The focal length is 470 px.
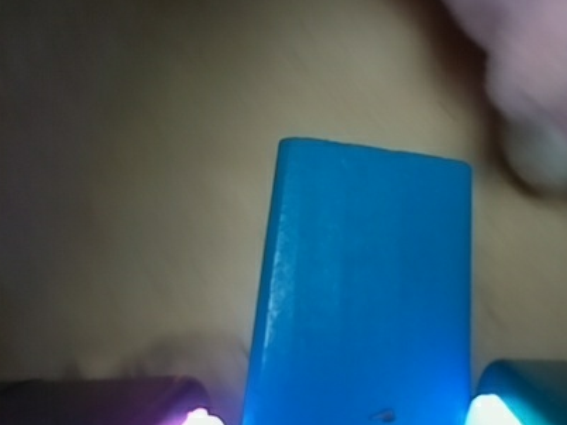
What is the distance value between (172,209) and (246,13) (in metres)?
0.043

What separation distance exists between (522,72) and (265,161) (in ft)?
0.153

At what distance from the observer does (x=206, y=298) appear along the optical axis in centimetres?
8.5

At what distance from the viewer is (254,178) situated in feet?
0.294

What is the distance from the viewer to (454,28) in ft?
0.301

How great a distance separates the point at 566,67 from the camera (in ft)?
0.203

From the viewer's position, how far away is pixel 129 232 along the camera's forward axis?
8.7 cm

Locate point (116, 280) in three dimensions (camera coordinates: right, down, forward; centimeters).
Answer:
(-3.0, 1.2, 8.5)

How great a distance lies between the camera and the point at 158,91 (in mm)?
94

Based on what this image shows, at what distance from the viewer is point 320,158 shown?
7.7 cm

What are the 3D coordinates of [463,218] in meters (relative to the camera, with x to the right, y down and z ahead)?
(0.029, 0.001, 0.075)

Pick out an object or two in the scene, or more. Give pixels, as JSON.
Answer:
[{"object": "blue block", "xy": [358, 366]}]

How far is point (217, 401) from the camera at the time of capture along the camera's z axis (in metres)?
0.080

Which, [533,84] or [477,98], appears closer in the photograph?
[533,84]

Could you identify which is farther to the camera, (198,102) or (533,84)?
(198,102)

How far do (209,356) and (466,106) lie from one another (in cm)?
6.7

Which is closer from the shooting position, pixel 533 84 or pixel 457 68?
pixel 533 84
